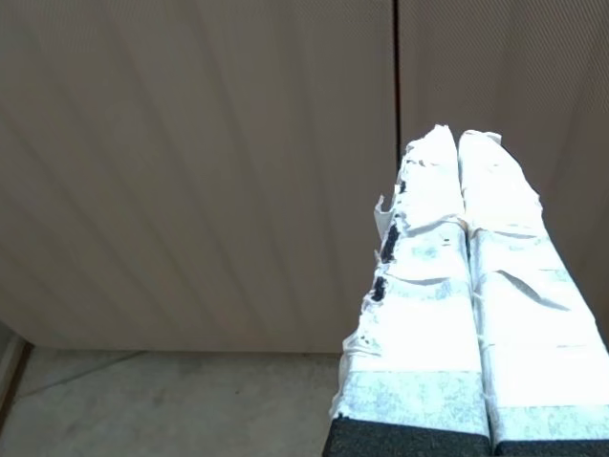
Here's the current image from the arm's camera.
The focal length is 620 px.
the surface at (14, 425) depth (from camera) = 80 centimetres
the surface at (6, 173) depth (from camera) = 46 centimetres
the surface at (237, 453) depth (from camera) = 74 centimetres
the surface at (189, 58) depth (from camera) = 34 centimetres
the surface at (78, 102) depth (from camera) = 38 centimetres
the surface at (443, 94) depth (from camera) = 34 centimetres
